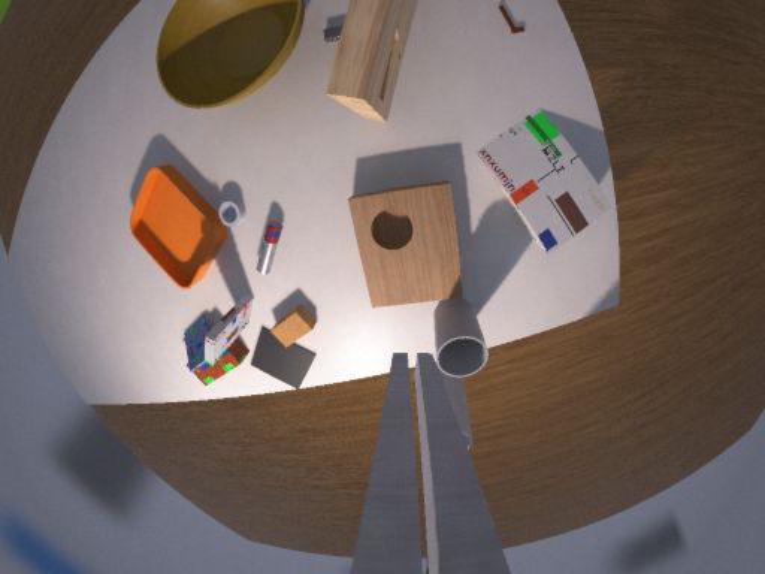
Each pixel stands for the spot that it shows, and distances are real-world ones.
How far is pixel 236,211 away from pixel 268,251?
64 millimeters
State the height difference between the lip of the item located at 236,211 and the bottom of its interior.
13 millimeters
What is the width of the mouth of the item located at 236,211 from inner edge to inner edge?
23 millimeters
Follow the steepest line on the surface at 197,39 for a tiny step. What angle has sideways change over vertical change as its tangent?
42 degrees
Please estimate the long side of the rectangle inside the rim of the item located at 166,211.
147 millimeters
